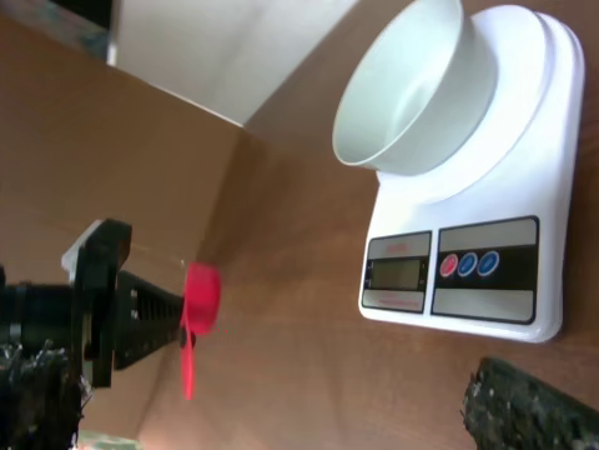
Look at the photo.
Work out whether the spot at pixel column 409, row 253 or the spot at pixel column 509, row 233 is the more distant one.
Looks like the spot at pixel column 409, row 253.
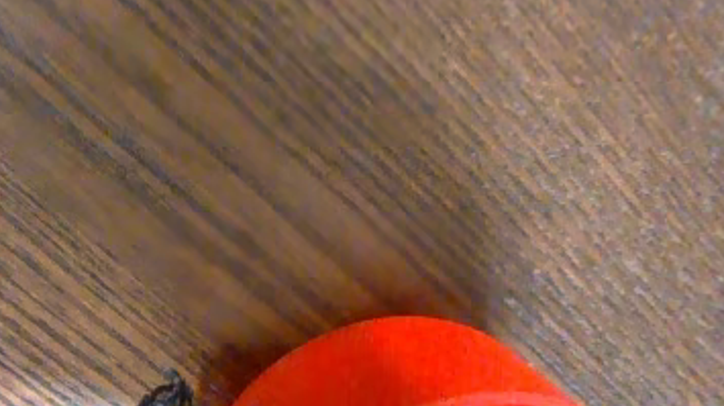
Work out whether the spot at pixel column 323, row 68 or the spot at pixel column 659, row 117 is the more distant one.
Looks like the spot at pixel column 659, row 117.
